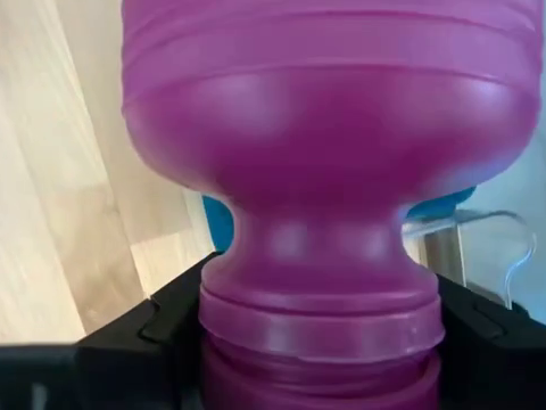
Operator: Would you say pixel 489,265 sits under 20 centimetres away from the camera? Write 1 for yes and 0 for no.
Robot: 0
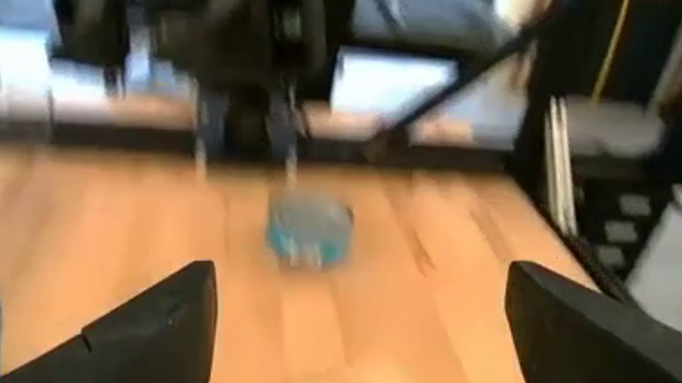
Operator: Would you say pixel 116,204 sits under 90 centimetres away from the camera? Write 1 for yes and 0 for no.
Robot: 1
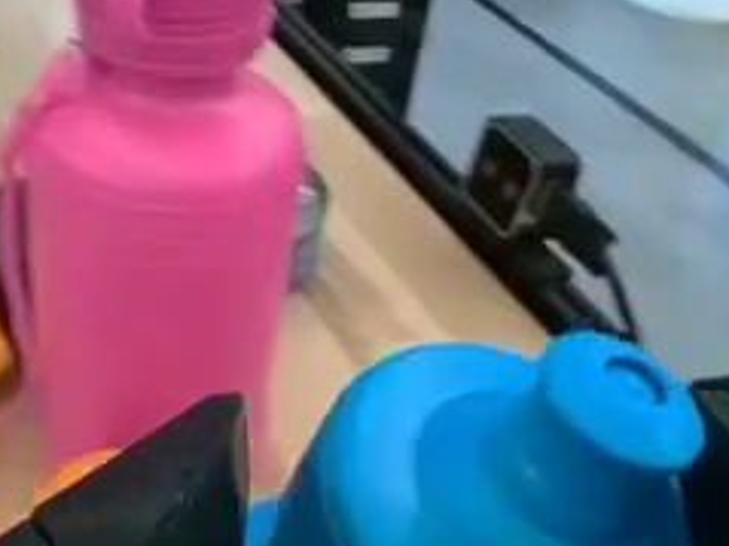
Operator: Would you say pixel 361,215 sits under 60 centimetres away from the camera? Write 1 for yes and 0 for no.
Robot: 1
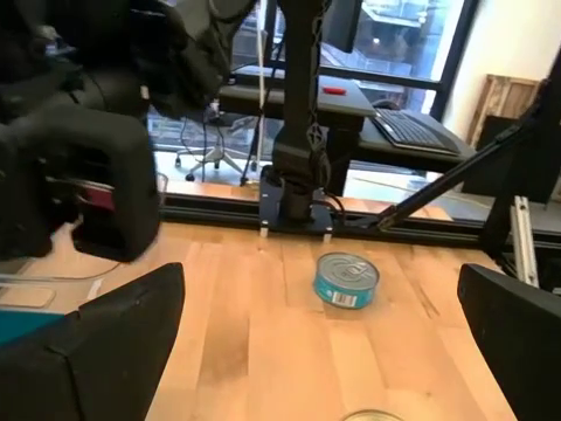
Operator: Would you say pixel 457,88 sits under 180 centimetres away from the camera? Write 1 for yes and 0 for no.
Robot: 0
